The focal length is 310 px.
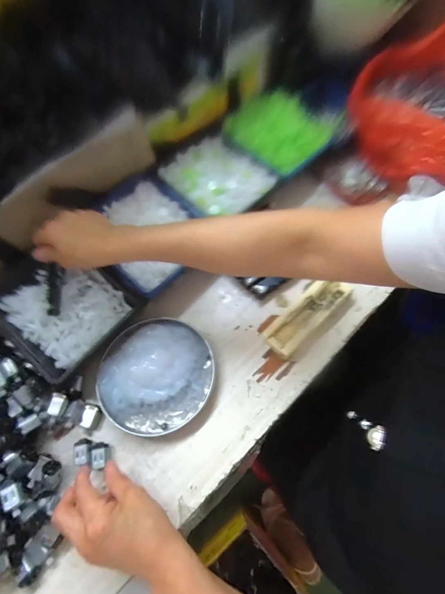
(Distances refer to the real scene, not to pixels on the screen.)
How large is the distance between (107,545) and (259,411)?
197 mm

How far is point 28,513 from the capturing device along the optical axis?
1.003 feet

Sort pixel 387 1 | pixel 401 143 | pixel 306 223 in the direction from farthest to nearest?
pixel 387 1, pixel 401 143, pixel 306 223

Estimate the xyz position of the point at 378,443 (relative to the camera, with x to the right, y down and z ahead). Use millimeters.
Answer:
(133, 125, 262)

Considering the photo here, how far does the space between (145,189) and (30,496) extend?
16.17 inches

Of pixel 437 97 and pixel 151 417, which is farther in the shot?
pixel 437 97

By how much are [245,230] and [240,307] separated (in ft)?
0.563

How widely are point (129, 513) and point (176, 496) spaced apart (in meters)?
0.076

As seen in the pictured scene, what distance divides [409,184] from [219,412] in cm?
46.4

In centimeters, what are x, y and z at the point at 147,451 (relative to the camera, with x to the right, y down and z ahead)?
(-8.8, 18.1, 36.0)

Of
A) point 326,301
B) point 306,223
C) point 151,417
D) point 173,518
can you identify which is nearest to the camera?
point 306,223

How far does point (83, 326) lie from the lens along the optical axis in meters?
0.404

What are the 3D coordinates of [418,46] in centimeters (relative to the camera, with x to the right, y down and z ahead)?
(32.1, -40.9, 50.2)

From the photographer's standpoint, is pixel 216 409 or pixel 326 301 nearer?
pixel 216 409

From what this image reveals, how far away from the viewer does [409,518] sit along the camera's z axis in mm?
361

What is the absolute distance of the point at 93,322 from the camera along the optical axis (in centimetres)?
40.7

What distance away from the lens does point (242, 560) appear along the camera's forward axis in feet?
2.165

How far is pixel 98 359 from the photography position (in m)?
0.406

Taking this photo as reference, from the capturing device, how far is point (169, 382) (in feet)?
1.265

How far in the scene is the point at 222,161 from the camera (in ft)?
1.677

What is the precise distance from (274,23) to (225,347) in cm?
85.6

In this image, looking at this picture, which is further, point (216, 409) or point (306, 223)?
point (216, 409)

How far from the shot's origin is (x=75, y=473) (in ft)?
1.160
